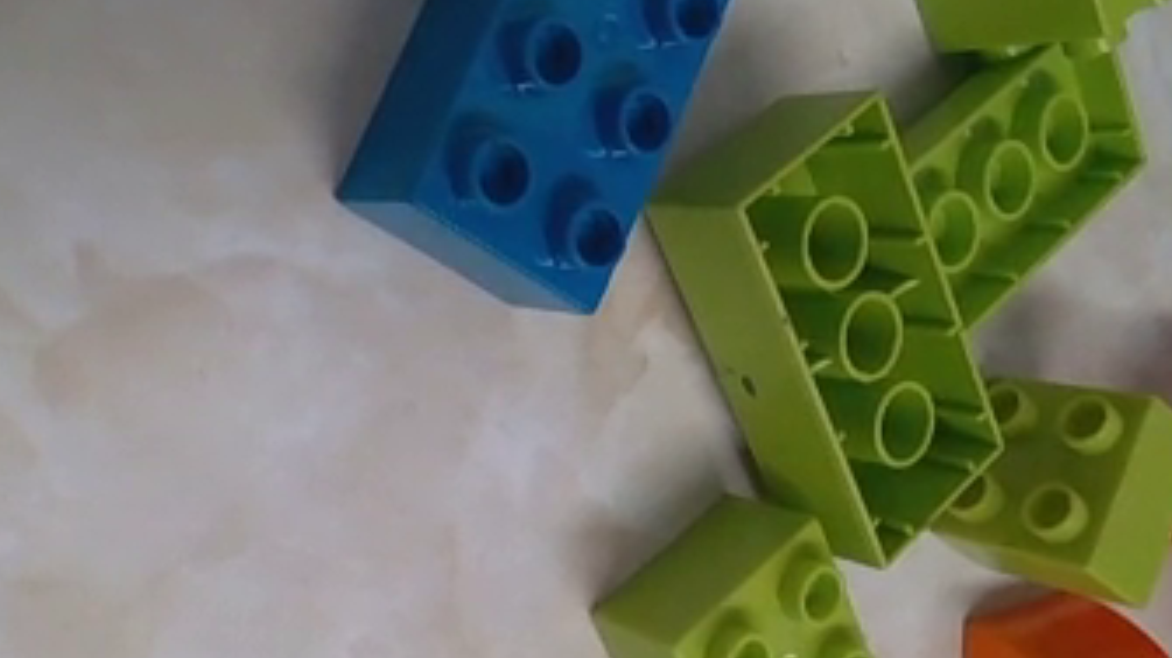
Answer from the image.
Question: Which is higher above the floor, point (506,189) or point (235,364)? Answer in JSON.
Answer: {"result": "point (506,189)"}

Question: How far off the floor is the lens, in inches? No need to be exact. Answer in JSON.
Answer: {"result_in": 6}

